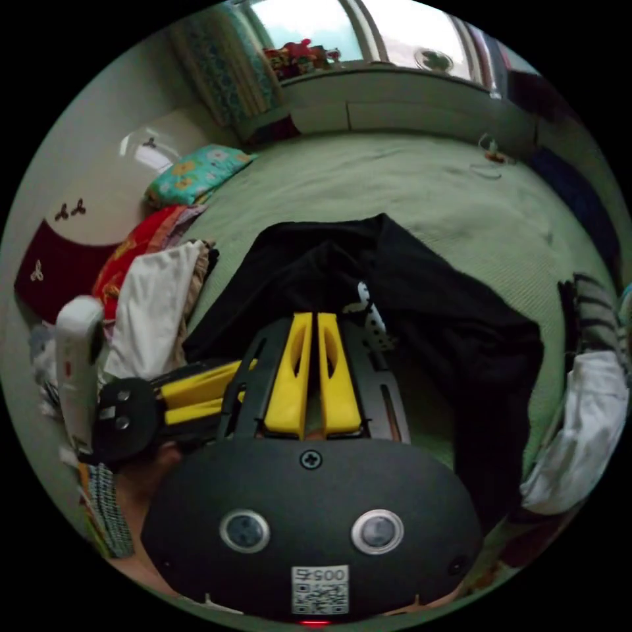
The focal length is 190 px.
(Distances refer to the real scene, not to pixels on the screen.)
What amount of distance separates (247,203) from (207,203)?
35.5 centimetres

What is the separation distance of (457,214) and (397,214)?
5.80 inches

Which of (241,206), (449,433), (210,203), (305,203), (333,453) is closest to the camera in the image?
(333,453)

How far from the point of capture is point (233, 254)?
0.386m

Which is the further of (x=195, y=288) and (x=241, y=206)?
(x=241, y=206)

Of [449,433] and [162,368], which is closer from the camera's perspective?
[449,433]

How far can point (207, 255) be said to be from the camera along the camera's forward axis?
35.0 centimetres

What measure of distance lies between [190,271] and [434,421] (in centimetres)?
46.6

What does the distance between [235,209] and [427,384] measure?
0.691 m

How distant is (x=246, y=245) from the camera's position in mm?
390

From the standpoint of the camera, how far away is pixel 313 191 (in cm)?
43.9

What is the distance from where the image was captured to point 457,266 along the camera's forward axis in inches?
9.83

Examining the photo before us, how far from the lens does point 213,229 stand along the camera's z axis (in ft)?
1.635

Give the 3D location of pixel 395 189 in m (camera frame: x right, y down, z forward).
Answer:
(0.198, -0.334, 0.378)

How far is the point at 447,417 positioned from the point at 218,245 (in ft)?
1.928

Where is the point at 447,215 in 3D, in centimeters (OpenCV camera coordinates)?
(28.0, -22.8, 30.3)

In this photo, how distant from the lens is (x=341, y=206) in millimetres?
378

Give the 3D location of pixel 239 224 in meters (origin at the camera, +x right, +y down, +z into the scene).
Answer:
(-0.219, -0.270, 0.451)

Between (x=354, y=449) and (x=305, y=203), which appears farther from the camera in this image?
(x=305, y=203)

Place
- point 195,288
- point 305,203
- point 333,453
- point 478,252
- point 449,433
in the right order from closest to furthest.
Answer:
point 333,453, point 449,433, point 478,252, point 195,288, point 305,203

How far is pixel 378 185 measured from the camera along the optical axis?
40.0 cm

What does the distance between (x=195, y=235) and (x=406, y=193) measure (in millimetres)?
675

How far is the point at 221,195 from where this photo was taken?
65.1 cm
